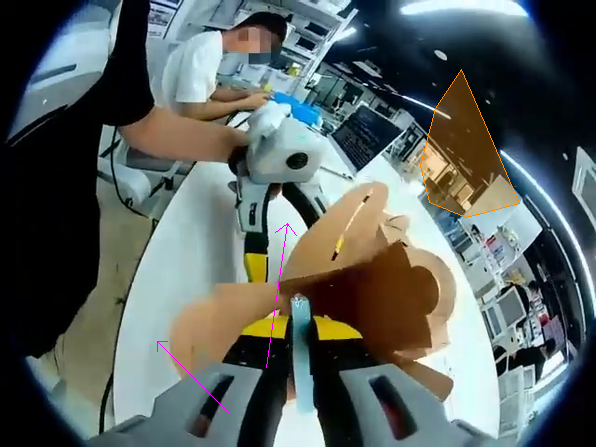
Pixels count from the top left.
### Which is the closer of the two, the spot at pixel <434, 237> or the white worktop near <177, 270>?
The white worktop near <177, 270>.

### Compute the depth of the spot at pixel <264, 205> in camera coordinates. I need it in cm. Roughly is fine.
21 centimetres.

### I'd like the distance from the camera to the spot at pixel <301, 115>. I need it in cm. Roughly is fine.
96 centimetres.

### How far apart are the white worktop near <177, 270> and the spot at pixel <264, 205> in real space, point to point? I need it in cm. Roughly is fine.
13 centimetres.

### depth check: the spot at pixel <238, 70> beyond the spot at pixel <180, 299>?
Yep.

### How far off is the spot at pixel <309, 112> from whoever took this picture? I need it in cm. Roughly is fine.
97 centimetres.

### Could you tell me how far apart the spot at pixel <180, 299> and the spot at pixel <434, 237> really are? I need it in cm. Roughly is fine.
99 centimetres.

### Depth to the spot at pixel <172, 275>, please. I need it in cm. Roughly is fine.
19 centimetres.

